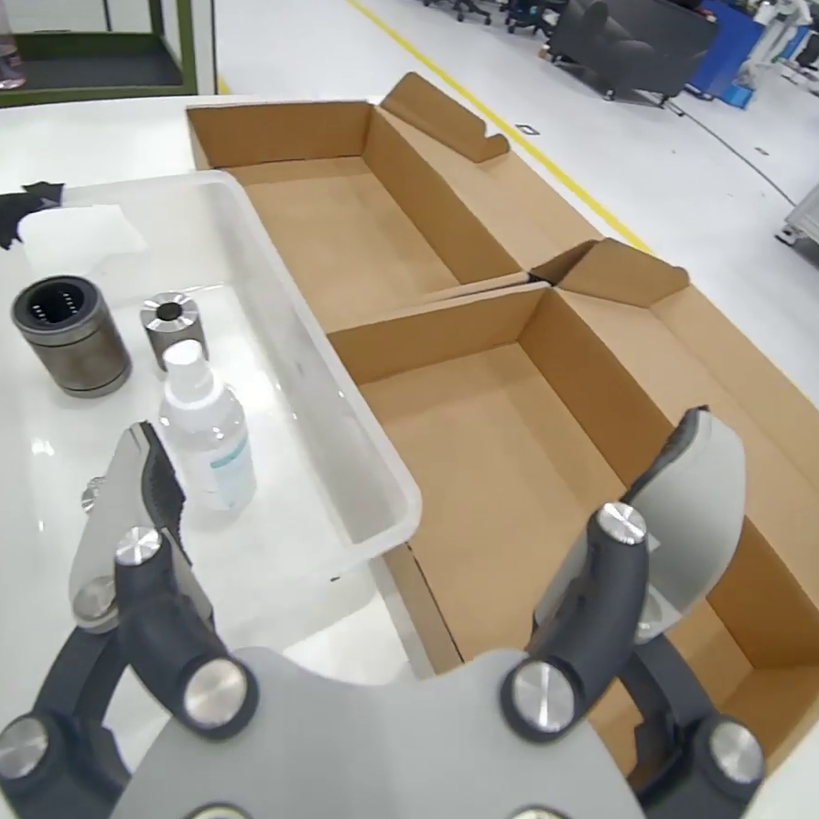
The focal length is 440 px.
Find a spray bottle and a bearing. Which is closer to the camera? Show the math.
Spray bottle: at (205, 433), depth ~ 20.9 cm
Bearing: at (69, 338), depth ~ 26.4 cm
Comparison: 20.9 < 26.4
Closer: spray bottle
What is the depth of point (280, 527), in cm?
29.0
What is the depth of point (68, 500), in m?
0.273
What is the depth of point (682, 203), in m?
2.289
